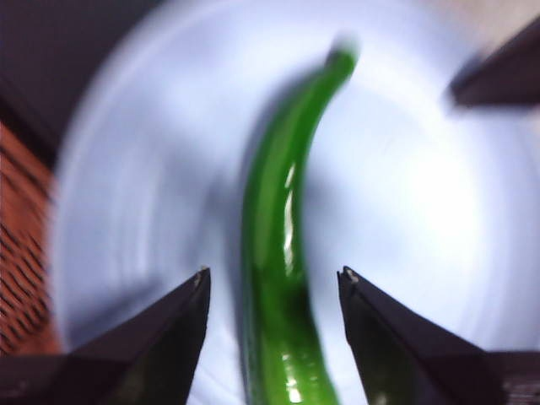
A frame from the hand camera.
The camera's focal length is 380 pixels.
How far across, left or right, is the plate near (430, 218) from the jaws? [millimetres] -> Around 78 millimetres right.
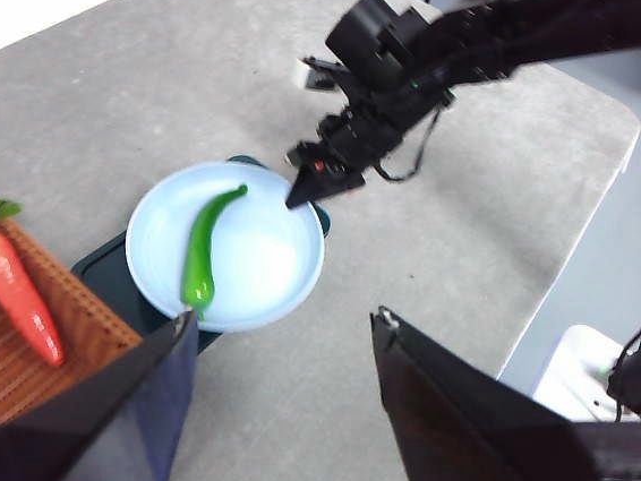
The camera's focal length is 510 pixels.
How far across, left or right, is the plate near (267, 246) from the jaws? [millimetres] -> Around 20 millimetres left.
